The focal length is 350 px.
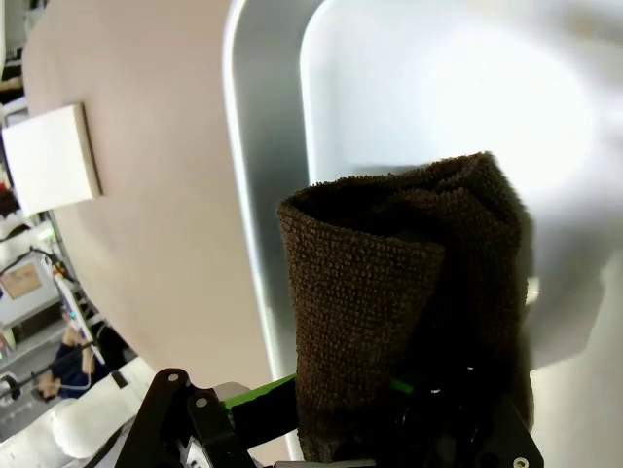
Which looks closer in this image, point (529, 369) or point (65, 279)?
point (529, 369)

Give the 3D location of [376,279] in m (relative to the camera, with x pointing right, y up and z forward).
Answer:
(0.014, -0.009, 0.079)

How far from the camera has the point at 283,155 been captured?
0.13 m

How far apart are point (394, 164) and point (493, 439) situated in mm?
90

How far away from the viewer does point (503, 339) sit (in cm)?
10.1

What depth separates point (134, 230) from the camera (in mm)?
307

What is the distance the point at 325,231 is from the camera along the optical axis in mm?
81

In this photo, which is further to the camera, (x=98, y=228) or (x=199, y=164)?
(x=98, y=228)

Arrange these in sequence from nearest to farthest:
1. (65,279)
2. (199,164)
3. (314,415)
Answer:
1. (314,415)
2. (199,164)
3. (65,279)

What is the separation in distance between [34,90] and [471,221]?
2.337 feet

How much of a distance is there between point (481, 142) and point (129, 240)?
0.34m

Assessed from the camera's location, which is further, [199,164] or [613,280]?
[199,164]

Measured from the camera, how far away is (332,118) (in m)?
0.12

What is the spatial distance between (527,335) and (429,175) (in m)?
0.07

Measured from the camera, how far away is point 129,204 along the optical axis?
0.29m

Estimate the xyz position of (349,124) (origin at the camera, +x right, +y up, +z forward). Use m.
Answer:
(0.013, 0.041, 0.121)

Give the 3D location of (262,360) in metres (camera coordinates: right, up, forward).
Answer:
(-0.035, -0.084, 0.241)

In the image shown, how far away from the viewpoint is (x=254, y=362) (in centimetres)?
24.9

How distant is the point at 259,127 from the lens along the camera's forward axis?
0.12m

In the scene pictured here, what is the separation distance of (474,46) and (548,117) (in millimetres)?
29

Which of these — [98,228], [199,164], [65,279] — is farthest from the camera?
[65,279]

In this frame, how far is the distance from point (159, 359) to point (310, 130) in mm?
446

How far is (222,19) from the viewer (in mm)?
140
